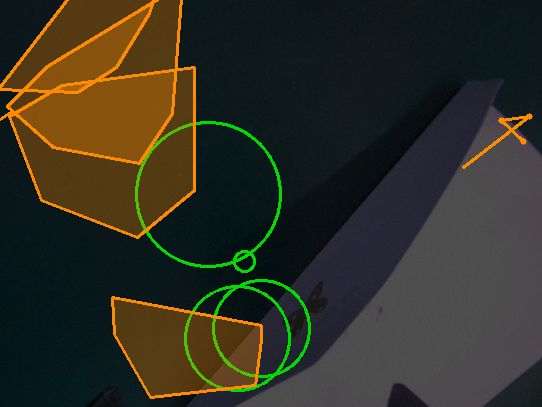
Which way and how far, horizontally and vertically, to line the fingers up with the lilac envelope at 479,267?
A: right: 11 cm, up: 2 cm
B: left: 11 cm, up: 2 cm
A
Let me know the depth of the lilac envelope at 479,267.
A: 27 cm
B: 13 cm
B
